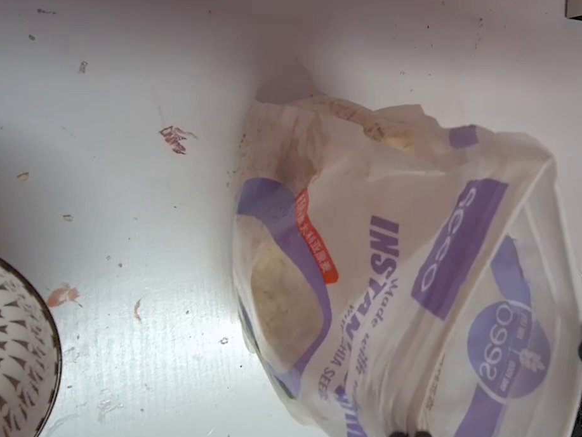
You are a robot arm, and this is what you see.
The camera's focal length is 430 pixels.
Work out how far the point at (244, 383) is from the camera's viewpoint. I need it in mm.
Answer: About 301 mm
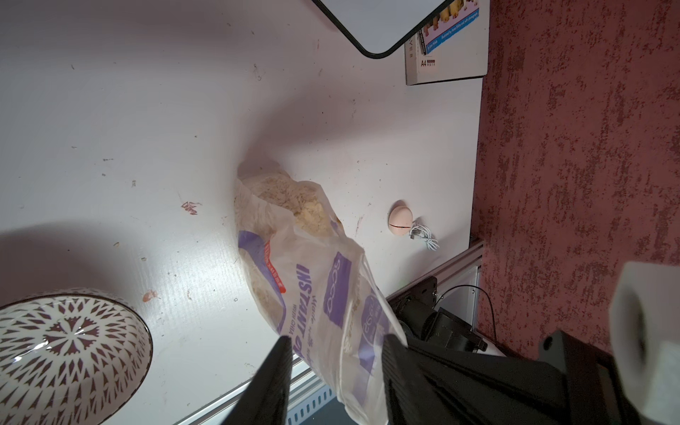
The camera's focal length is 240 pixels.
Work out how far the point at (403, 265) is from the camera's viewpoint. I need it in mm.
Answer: About 474 mm
